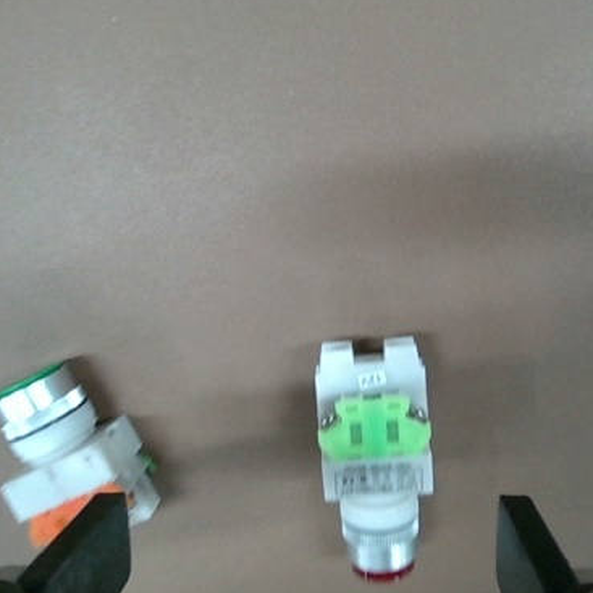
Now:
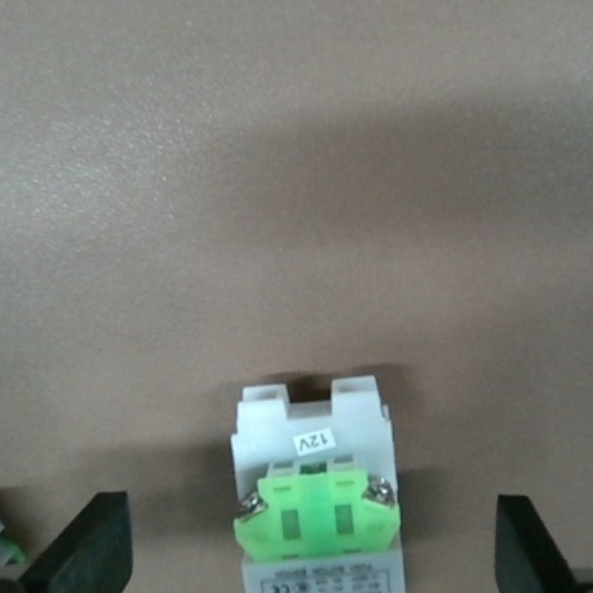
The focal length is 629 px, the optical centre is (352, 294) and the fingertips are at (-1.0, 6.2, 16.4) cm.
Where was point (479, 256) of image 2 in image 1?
[487, 255]
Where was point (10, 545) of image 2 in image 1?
[146, 457]
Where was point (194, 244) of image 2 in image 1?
[287, 244]
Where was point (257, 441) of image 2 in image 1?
[333, 379]
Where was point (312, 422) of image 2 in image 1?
[371, 366]
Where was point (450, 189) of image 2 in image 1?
[467, 209]
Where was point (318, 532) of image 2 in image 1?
[374, 439]
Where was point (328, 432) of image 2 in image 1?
[382, 373]
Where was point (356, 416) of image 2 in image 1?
[401, 362]
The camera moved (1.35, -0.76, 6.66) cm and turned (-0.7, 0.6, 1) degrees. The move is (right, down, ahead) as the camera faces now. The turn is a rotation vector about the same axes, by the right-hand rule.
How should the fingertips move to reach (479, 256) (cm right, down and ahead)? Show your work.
Same point in image 1: (487, 255)
Lens distortion: small, but the parallax is too slight for a reliable depth
Estimated depth ≈ 15.7 cm
Right of the camera = (x - centre x) · depth / focal length = (479 - 352) · 15.7 / 629 = 3.2 cm
Down from the camera = (y - centre y) · depth / focal length = (256 - 294) · 15.7 / 629 = -0.9 cm
From the fingertips = (right, down, depth) - fingertips = (3.2, -0.9, 15.7) - (-1.0, 6.2, 16.4) = (4.2, -7.1, -0.7) cm
Between the fingers? no
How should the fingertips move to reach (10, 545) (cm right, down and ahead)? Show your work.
Same point in image 1: (146, 457)
Lens distortion: small
Without the rotation = (146, 457) rotated by (0.7, -0.6, -1) degrees = (142, 453)
Disparity in x = 142 - 10 = 132 px
Pixels from centre = 142 - 352 = -210 px
Depth = (focal length · move right - pixels from centre · move ahead) / disparity = (629 · 1.35 - (-210) · 6.66) / 132 = (849.15 - (-1398.6)) / 132 = 2247.75 / 132 = 17.0 cm
Right of the camera ≈ -9.4 cm
Down from the camera ≈ 6.9 cm
From the fingertips = (right, down, depth) - fingertips = (-9.4, 6.9, 17.0) - (-1.0, 6.2, 16.4) = (-8.4, 0.7, 0.6) cm
Between the fingers? no
